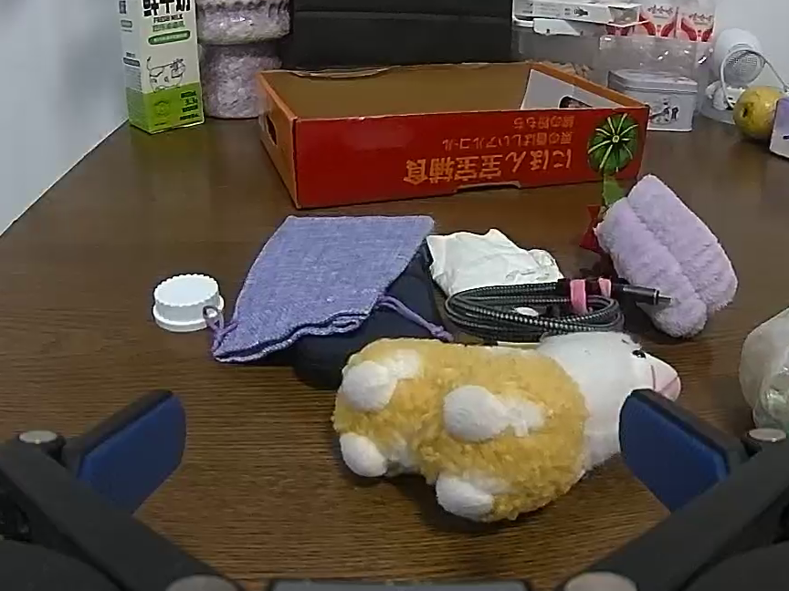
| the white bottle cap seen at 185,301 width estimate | 0.039m. |
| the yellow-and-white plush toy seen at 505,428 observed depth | 0.211m. |
